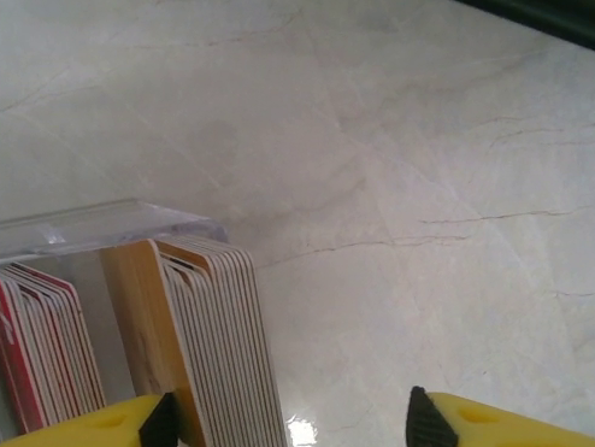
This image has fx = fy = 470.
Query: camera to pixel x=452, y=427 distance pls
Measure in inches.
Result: 2.8 in
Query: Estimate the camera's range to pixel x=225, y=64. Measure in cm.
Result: 15.2 cm
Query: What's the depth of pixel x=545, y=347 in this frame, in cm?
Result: 19.6 cm
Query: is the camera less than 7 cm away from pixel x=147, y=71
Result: no
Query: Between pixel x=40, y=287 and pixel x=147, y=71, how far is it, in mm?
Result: 72 mm
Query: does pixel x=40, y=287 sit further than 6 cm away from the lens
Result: yes
